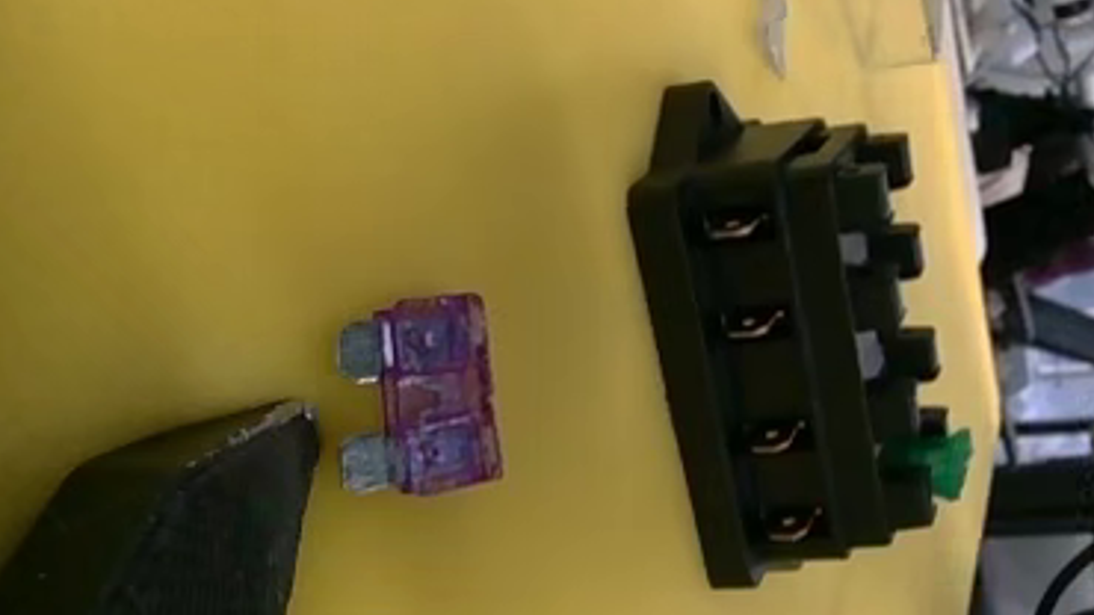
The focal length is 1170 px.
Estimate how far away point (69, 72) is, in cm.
8.1
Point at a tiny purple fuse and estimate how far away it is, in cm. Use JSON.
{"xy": [421, 350], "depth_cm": 10.5}
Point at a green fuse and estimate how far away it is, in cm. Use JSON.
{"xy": [941, 453], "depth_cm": 17.8}
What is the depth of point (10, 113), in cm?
7.6
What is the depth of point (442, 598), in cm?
11.4
